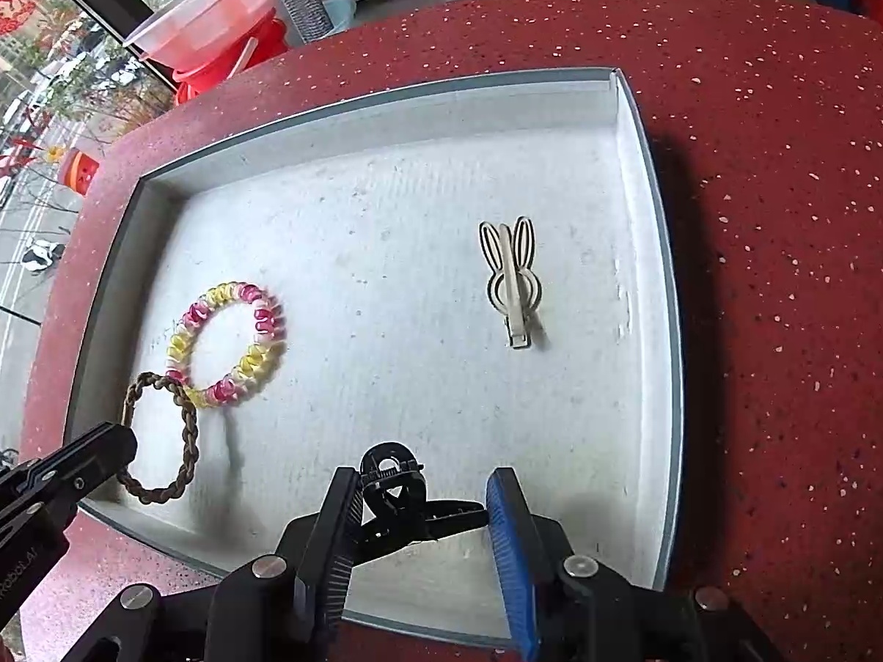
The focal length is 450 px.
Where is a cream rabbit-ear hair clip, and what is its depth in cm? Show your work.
Location: (513, 287)
Opposite edges: (487, 287), (539, 280)
Span in the image = √((539 - 487)² + (287 - 280)²) = 52 px
True span ≈ 2.1 cm
Distance = focal length × true span / span in the image = 450 × 2.1 / 52 = 18.2 cm
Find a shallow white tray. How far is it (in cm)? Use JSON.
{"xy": [350, 207], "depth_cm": 20.7}
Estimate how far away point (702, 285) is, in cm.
14.8
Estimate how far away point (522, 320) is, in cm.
16.4
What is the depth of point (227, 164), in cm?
23.1
